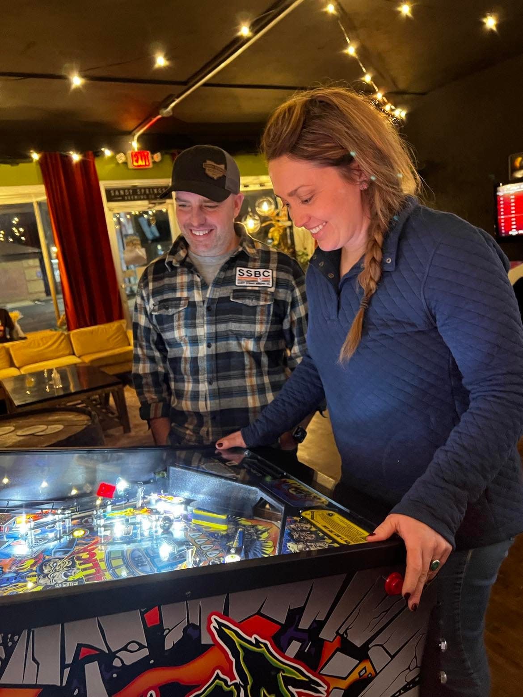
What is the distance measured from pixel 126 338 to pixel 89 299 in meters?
0.92

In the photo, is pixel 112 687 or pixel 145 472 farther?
pixel 145 472

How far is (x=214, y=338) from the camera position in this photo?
5.83 ft

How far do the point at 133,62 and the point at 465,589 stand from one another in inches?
190

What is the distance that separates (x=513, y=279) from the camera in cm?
525

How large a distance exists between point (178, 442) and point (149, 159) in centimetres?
656

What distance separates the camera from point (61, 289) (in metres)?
7.48

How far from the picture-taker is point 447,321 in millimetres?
910

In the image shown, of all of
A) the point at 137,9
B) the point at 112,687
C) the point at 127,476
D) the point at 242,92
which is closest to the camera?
the point at 112,687

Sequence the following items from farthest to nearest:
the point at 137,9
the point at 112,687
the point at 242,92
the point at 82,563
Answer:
the point at 242,92
the point at 137,9
the point at 82,563
the point at 112,687

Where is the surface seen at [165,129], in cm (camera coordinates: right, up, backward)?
(-124, 283, -710)

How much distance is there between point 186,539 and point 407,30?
196 inches

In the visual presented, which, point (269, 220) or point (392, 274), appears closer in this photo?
point (392, 274)

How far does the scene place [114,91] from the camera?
5344 mm

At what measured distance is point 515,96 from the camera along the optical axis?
6.07m

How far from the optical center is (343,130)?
3.28ft

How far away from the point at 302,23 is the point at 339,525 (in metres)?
4.34

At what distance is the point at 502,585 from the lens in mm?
2326

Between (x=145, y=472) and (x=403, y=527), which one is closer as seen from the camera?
(x=403, y=527)

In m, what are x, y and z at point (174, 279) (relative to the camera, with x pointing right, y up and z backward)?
(-0.29, 0.23, -1.81)

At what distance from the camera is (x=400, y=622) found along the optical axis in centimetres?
84

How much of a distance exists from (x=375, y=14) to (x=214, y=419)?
3.93 meters

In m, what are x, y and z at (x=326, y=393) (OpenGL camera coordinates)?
(0.14, -0.10, -1.20)
